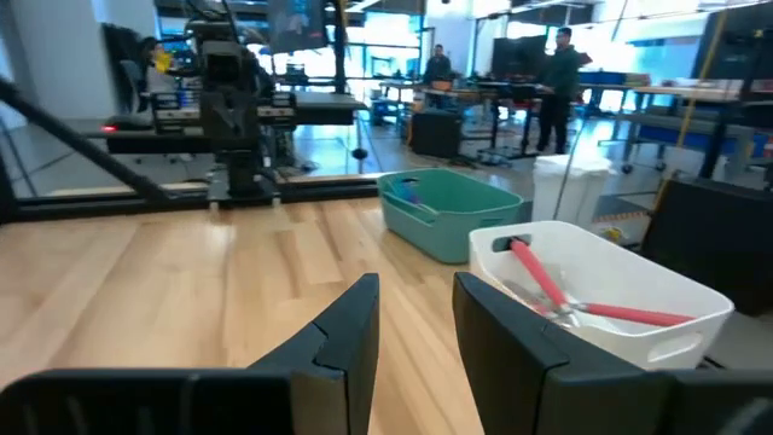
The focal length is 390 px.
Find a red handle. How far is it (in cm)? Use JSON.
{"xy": [519, 247], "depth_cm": 44.1}
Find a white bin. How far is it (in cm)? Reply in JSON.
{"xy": [588, 173], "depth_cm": 219.8}
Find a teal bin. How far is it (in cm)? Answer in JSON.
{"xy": [449, 198], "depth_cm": 66.5}
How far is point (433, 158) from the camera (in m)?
4.63
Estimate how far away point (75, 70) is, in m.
4.58
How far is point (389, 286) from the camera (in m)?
0.47
